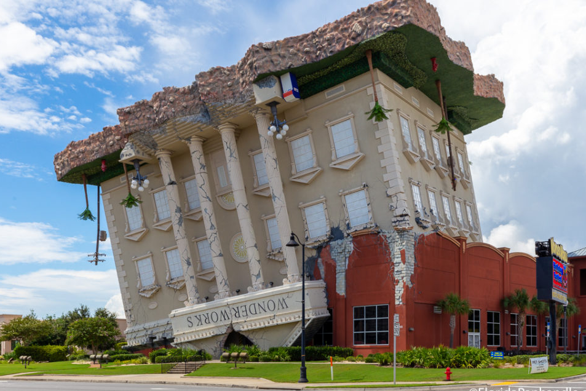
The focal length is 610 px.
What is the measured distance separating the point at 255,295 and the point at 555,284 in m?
17.5

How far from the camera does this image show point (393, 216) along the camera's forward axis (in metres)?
35.6

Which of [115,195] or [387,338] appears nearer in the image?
[387,338]

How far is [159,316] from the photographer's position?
4873cm

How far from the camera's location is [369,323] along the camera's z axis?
3560cm

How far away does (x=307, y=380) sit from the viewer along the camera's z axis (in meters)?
27.4

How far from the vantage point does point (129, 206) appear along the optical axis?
47.6 m

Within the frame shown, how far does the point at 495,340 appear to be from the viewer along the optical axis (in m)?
41.0

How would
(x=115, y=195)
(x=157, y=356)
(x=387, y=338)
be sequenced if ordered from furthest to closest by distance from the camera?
(x=115, y=195), (x=157, y=356), (x=387, y=338)

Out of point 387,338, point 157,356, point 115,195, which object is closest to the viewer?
point 387,338

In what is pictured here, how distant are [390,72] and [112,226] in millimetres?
28182

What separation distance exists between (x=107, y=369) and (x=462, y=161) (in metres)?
30.7

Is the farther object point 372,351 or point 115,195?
point 115,195

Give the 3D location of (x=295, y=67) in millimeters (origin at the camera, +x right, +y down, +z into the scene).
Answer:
(149, -7772, 36871)

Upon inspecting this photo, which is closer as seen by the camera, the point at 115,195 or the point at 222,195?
the point at 222,195

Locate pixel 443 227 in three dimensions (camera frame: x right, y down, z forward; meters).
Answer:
(10.05, 2.15, 40.53)

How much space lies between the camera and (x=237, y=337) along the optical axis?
133 feet

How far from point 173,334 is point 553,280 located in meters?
25.1

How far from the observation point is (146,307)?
163 feet

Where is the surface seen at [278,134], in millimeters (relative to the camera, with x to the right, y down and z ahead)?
(-856, -3669, 36848)

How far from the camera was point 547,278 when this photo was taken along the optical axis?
1302 inches

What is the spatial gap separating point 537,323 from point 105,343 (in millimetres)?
38522

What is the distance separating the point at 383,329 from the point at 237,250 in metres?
13.3
